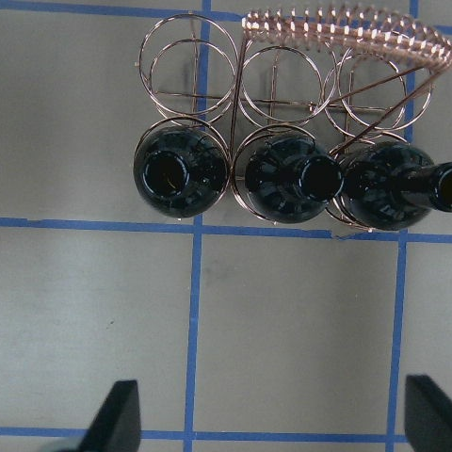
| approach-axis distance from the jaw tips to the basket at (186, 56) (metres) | 0.349 |
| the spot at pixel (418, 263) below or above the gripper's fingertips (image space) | above |
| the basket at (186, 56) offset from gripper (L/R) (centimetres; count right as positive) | -6.9 |
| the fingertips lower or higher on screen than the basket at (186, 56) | lower |
